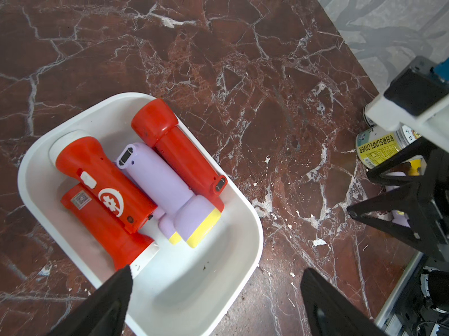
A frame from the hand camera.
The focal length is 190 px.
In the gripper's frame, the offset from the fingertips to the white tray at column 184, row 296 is 1.6 in to the left, 6.2 in down and 3.4 in forward.
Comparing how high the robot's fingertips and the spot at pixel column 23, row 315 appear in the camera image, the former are higher.
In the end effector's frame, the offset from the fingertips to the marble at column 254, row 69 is 3.0 in to the right, 3.2 in up and 14.3 in forward.
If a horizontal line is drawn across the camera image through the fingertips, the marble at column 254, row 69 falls above it.
